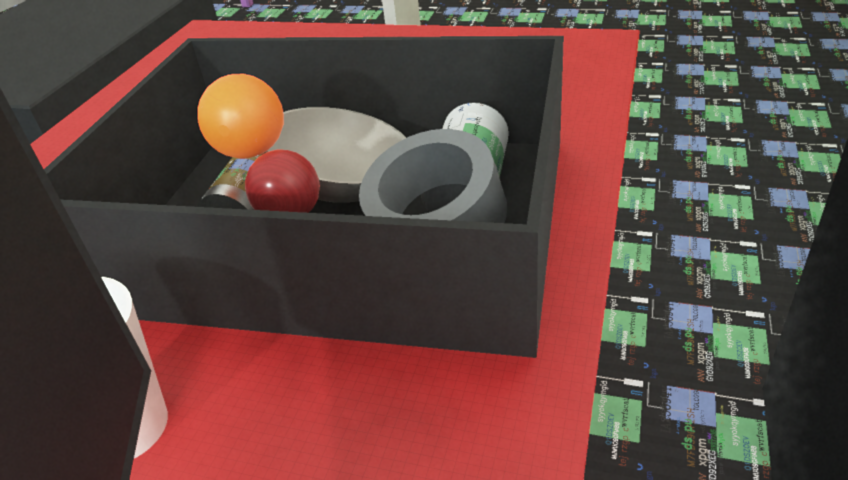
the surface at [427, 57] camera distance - 69.3 cm
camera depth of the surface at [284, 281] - 51.4 cm
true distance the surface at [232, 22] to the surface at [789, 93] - 176.5 cm
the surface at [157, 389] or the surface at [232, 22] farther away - the surface at [232, 22]
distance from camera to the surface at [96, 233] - 52.4 cm
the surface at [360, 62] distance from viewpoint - 71.3 cm
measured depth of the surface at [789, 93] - 212.4 cm
